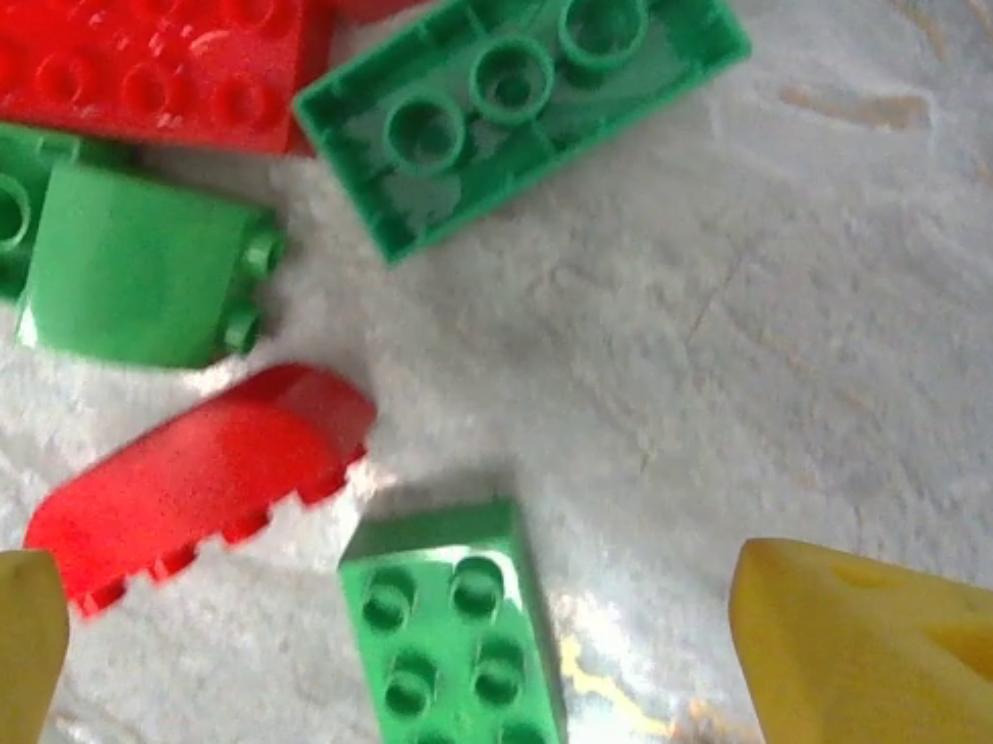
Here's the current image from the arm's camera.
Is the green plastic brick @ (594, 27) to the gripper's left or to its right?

Right.

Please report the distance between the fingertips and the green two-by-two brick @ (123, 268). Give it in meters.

0.072m.

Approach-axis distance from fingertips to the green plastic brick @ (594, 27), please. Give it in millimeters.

66mm.

